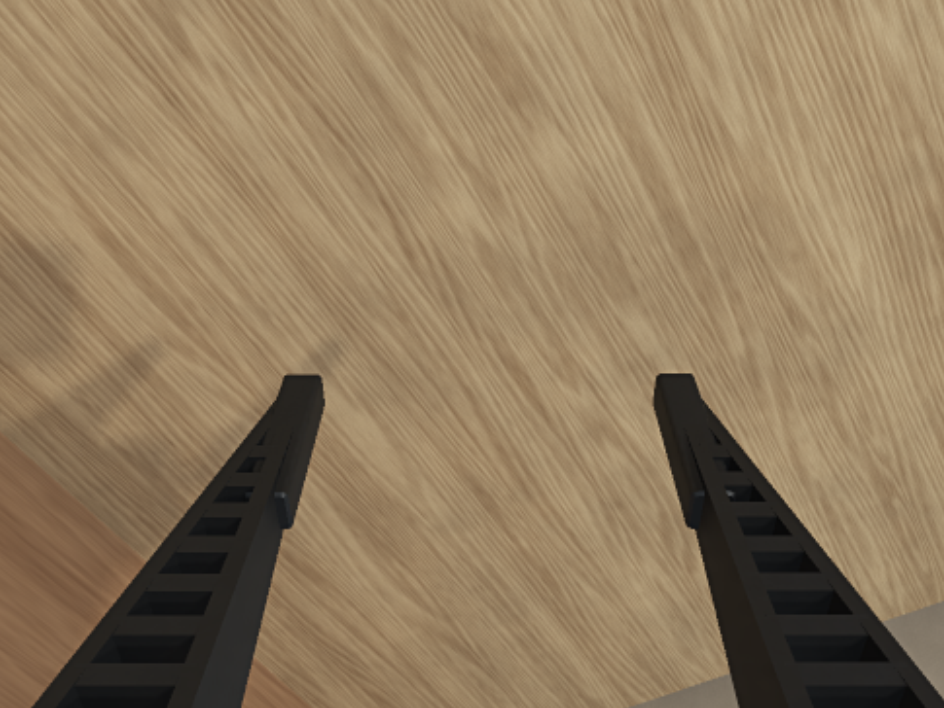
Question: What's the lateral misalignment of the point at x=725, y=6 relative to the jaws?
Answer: right 8.3 centimetres

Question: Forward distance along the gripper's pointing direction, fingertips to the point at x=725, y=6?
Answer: 16.7 centimetres

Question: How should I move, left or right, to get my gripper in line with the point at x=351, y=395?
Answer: left

